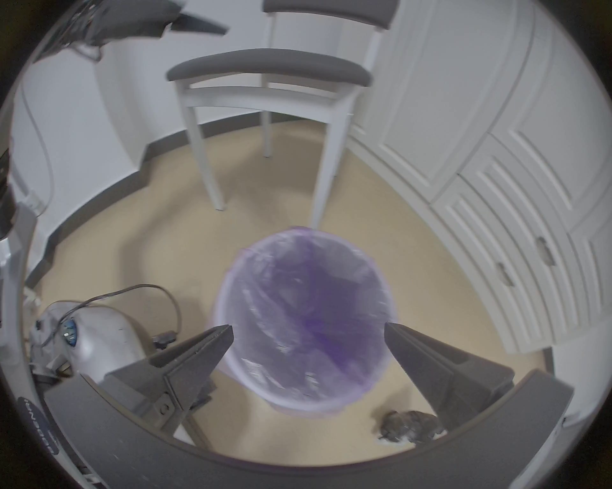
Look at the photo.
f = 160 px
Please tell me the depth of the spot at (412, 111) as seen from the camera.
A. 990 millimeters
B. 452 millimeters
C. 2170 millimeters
B.
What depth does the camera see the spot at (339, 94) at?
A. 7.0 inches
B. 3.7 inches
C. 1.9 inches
A.
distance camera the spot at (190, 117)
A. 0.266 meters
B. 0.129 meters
A.
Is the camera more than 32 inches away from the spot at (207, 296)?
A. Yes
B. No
B.
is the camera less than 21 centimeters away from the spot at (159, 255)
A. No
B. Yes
A.
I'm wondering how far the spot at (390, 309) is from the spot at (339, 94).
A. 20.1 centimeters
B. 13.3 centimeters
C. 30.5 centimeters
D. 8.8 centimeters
C.
